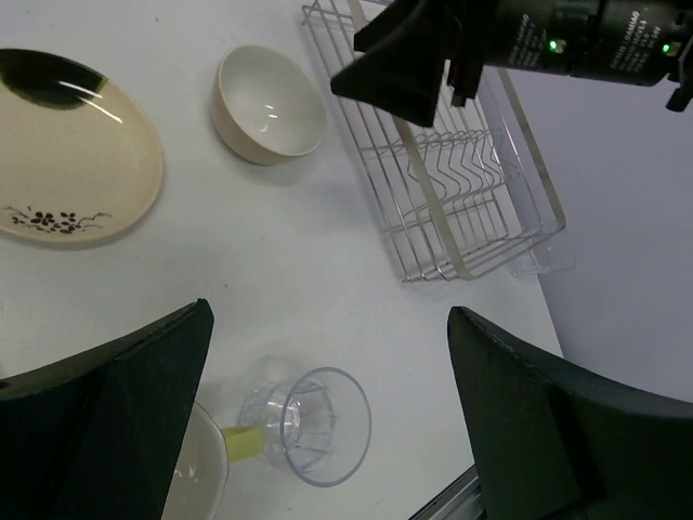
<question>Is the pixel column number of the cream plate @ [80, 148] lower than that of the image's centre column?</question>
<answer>Yes</answer>
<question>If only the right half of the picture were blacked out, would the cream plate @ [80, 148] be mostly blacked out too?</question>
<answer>No</answer>
